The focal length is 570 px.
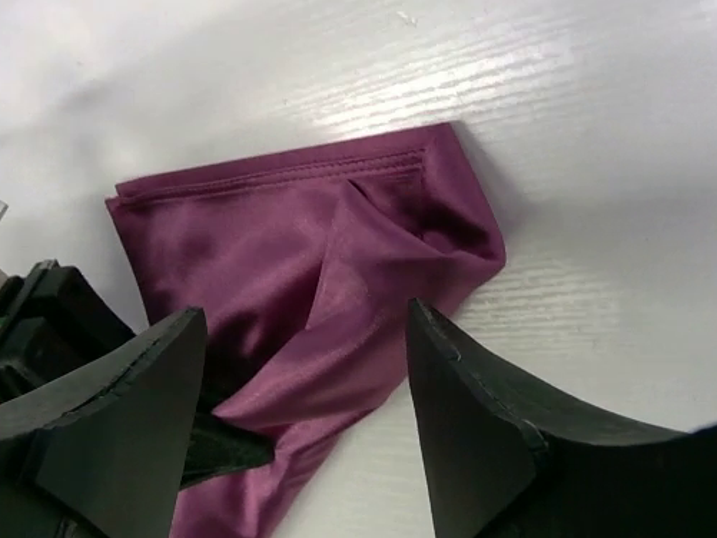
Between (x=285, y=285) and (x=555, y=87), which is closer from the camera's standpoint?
(x=555, y=87)

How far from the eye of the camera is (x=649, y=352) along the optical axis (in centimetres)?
18.7

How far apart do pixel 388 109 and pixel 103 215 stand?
17.7cm

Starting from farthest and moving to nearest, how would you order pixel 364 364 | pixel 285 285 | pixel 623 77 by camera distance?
1. pixel 285 285
2. pixel 364 364
3. pixel 623 77

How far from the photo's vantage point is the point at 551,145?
0.181 meters

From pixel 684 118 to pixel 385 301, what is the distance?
4.05 inches

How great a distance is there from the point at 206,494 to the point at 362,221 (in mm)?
172

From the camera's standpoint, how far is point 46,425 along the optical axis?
7.2 cm

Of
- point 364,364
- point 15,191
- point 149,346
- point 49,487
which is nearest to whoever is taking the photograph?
point 49,487

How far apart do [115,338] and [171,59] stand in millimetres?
125

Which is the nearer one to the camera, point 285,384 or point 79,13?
point 285,384

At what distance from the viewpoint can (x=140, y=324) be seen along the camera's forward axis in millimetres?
306

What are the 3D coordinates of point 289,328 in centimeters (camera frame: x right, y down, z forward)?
(-3.1, 2.7, 25.5)

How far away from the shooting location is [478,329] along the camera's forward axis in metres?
0.213

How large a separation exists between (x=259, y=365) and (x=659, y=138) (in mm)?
188

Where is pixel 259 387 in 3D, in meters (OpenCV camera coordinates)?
(-0.038, 0.045, 0.218)

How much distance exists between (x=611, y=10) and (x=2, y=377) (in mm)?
232

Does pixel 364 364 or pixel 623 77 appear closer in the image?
pixel 623 77

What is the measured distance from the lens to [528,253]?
0.195 m

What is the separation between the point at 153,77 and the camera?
0.250m

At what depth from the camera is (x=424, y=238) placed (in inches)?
7.91

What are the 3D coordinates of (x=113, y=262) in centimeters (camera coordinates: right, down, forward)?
(-13.4, -0.4, 30.2)

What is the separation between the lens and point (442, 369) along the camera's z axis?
0.350ft
